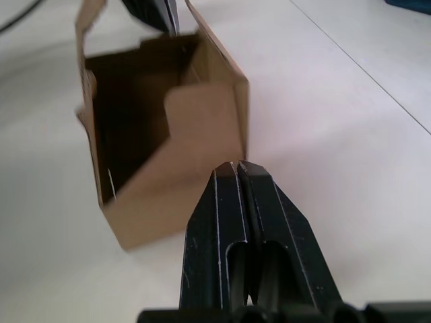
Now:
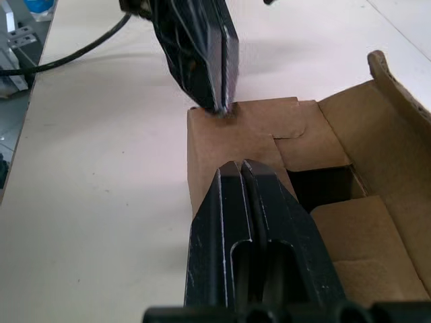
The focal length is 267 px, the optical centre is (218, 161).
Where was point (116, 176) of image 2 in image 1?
[44, 143]
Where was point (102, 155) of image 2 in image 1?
[30, 128]
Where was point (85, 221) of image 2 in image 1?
[19, 180]
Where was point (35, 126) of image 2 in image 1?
out of view
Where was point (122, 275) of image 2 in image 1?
[53, 212]
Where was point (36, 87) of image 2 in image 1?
out of view
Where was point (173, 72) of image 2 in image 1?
moved
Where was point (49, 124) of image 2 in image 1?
out of view
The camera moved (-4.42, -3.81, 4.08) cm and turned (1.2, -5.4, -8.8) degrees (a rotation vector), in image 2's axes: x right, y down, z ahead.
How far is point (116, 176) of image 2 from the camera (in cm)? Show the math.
Match in image 1: (44, 143)
Lens distortion: small
With the camera's turn undone = (44, 143) rotated by (-1.2, 5.4, 8.8) degrees = (82, 126)
Parallax in y = 126 - 176 = -50 px
Pixels from centre = 126 - 161 = -35 px
Depth = (focal length · move down - pixels from centre · move ahead) / parallax = (267 · (-3.81) - (-35) · 4.08) / (-50) = (-1017.27 - (-142.8)) / (-50) = -874.47 / (-50) = 17.5 cm
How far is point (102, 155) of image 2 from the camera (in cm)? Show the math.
Match in image 1: (30, 128)
Lens distortion: small
With the camera's turn undone = (30, 128) rotated by (-1.2, 5.4, 8.8) degrees = (72, 111)
Parallax in y = 111 - 155 = -44 px
Pixels from centre = 111 - 161 = -50 px
Depth = (focal length · move down - pixels from centre · move ahead) / parallax = (267 · (-3.81) - (-50) · 4.08) / (-44) = (-1017.27 - (-204)) / (-44) = -813.27 / (-44) = 18.5 cm
